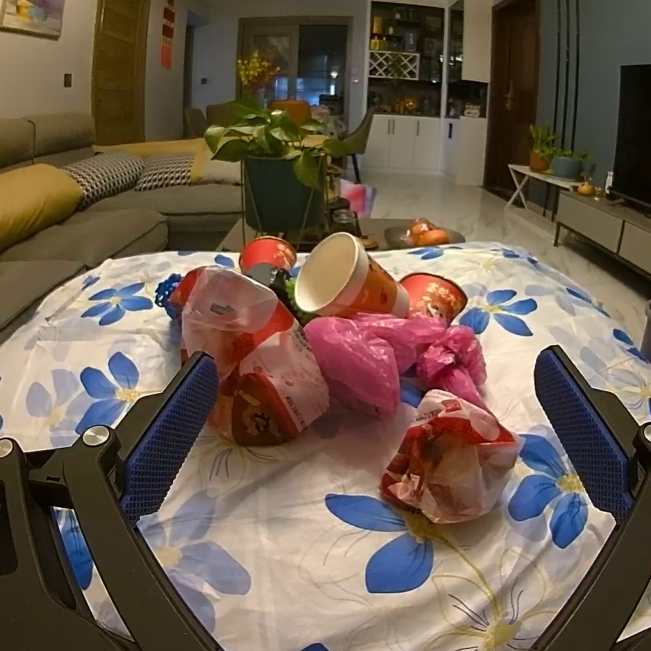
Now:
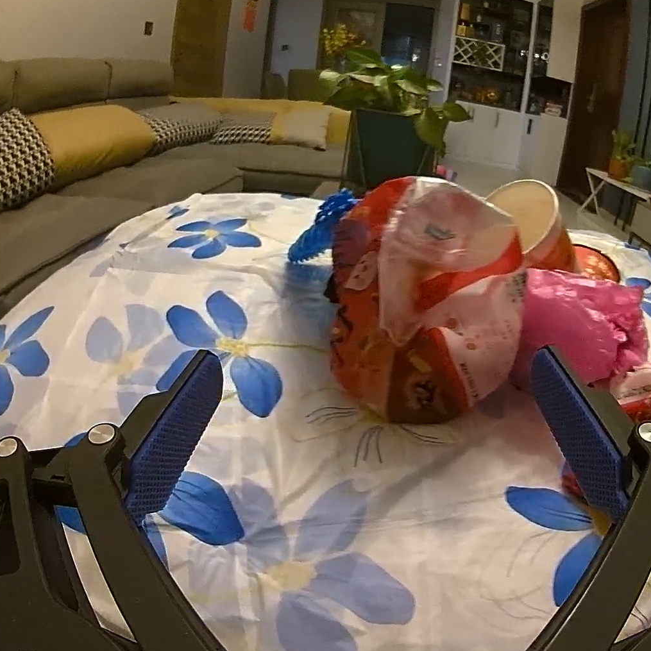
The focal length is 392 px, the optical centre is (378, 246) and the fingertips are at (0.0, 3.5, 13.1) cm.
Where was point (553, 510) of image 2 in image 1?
[368, 514]
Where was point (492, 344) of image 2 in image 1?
[301, 382]
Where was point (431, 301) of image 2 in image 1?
[243, 353]
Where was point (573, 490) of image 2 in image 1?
[391, 498]
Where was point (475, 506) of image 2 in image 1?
[299, 509]
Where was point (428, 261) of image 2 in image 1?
[221, 329]
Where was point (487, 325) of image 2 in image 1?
[288, 368]
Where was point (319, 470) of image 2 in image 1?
[185, 483]
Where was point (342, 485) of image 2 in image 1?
[200, 493]
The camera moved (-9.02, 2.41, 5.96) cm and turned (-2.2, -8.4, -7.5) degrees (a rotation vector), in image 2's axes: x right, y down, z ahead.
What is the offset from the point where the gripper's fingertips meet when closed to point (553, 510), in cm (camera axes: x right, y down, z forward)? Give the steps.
In image 1: (368, 514)
Lens distortion: too large to triangulate
Depth ≈ 15.8 cm
Right of the camera ≈ 9.3 cm
Down from the camera ≈ 14.0 cm
Offset = (right, down, depth) - fingertips = (9.3, 14.0, 15.8) - (0.0, 3.5, 13.1) = (9.3, 10.5, 2.7) cm
Between the fingers? no
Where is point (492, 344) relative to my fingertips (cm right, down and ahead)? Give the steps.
In image 1: (301, 382)
Lens distortion: too large to triangulate
Depth ≈ 21.1 cm
Right of the camera ≈ 6.5 cm
Down from the camera ≈ 5.6 cm
Offset = (right, down, depth) - fingertips = (6.5, 5.6, 21.1) - (0.0, 3.5, 13.1) = (6.5, 2.1, 8.0) cm
Between the fingers? no
